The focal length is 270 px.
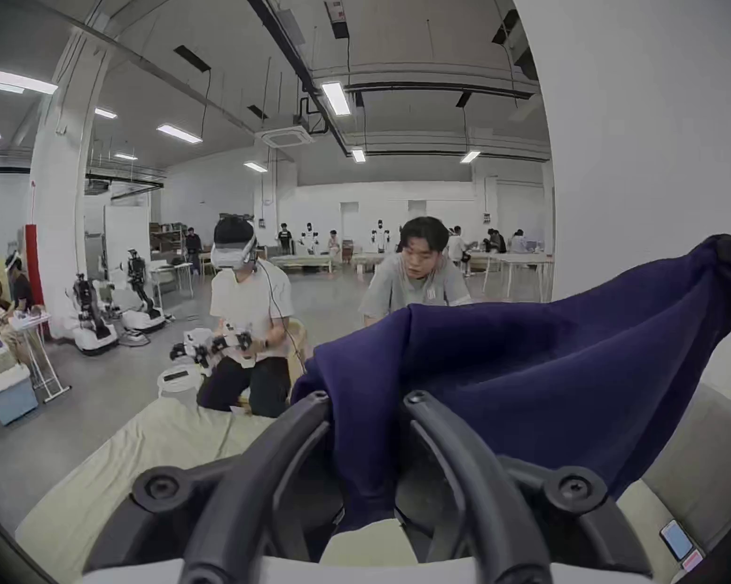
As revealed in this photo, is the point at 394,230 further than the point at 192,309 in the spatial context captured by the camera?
Yes

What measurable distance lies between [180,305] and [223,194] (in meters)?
4.841

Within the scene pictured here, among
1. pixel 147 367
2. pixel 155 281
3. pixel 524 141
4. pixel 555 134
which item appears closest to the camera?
pixel 555 134

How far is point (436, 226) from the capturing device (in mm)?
1071

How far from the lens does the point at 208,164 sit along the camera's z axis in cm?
740.1

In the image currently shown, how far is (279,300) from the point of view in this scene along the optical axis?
122.5 centimetres

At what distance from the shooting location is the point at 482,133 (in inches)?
272.81

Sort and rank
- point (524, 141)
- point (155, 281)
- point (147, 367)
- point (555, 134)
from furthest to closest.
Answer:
point (524, 141), point (155, 281), point (147, 367), point (555, 134)

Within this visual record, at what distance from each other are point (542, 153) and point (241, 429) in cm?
929.4

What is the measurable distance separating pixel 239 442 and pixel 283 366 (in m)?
0.452

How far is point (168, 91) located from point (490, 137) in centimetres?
905.2

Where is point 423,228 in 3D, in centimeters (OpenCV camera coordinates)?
(23.8, -26.0, 106.1)

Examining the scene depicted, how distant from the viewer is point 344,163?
7531 millimetres

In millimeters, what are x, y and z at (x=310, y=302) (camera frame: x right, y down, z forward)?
(-1035, 196, 4931)

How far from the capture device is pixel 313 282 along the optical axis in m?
6.532

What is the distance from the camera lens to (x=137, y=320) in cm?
279.6

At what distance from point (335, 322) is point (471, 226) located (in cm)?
556.5

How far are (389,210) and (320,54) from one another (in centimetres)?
469.9

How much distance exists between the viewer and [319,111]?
4.153 meters

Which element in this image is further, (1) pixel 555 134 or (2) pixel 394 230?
(2) pixel 394 230

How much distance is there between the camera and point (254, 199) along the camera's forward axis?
7.621 m

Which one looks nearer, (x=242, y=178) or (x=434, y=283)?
(x=434, y=283)

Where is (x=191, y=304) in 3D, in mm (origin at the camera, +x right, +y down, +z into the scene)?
(-3306, 301, 4403)
